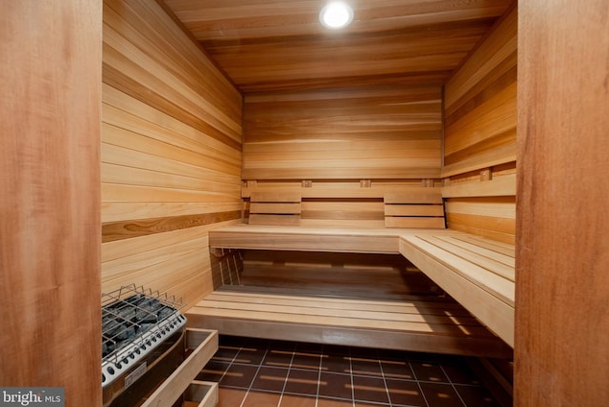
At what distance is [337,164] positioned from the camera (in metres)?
2.73

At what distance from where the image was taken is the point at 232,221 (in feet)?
8.81

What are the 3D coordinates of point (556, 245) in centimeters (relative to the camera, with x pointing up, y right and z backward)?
(-8, 51, -51)

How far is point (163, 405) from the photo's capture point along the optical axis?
3.62 ft

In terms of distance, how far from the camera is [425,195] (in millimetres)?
2585

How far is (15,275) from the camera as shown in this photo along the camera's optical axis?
0.49m

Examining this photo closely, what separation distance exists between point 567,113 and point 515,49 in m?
1.64

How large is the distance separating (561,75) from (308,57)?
81.2 inches

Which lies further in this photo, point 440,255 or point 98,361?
point 440,255

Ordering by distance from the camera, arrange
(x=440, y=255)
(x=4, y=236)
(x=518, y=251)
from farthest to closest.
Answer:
(x=440, y=255) > (x=518, y=251) > (x=4, y=236)

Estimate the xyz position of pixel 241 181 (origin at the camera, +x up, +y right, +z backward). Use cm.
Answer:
(25, -73, -290)

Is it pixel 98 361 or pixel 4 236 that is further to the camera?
pixel 98 361

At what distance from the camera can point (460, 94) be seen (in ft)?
7.55

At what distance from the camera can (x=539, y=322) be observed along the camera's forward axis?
21.5 inches

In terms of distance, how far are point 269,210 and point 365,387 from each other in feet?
5.80

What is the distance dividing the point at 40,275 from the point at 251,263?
7.76 feet

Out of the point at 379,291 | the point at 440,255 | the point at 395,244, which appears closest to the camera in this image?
the point at 440,255

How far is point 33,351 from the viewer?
0.52 m

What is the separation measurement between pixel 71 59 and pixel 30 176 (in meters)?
0.29

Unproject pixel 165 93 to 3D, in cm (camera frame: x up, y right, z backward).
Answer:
(72, -91, -166)

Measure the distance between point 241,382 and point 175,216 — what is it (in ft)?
4.24

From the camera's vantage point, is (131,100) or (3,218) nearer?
(3,218)

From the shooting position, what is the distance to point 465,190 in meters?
2.12
